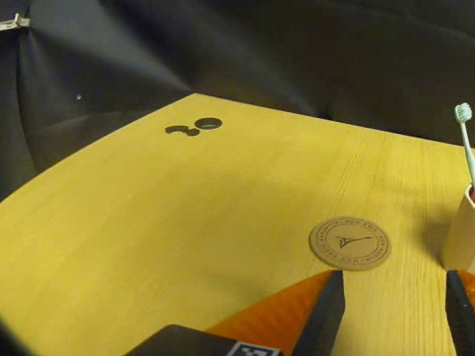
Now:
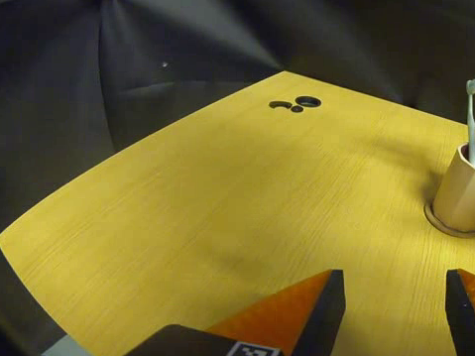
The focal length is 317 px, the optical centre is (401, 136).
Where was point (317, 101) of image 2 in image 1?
[219, 122]
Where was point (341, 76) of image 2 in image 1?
[249, 93]
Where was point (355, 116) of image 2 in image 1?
[254, 133]
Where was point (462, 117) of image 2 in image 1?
[380, 123]
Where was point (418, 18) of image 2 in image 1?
[312, 17]
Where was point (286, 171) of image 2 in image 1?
[163, 199]
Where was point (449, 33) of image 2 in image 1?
[347, 29]
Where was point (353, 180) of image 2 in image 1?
[232, 207]
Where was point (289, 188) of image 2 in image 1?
[161, 219]
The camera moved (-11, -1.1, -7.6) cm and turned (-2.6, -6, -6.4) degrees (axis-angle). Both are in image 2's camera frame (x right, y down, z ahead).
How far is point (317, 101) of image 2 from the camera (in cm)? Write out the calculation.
In image 1: (219, 122)
Lens distortion: too large to triangulate
Estimated depth ~ 63.3 cm
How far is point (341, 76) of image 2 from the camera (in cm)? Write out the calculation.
In image 1: (249, 93)
Lens distortion: too large to triangulate
Estimated depth ~ 71.0 cm
